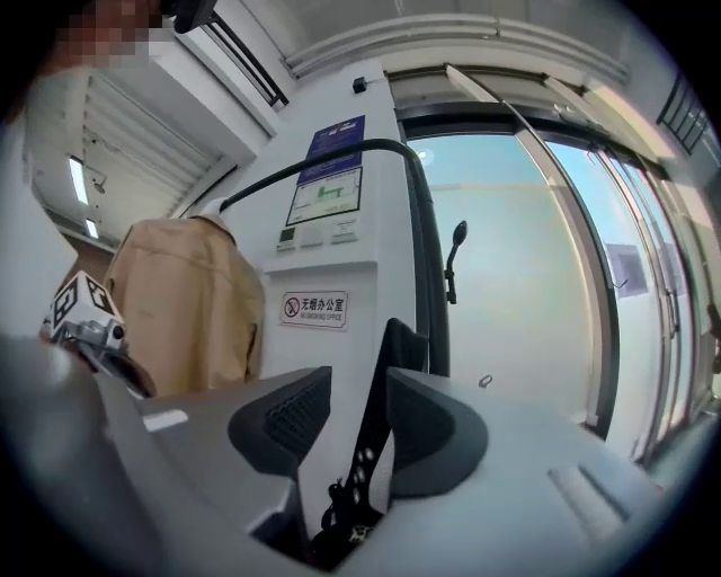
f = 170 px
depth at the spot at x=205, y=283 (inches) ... 17
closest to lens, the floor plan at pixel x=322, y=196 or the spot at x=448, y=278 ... spot at x=448, y=278
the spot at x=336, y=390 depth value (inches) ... 17
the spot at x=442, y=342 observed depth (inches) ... 7
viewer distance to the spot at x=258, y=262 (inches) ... 25
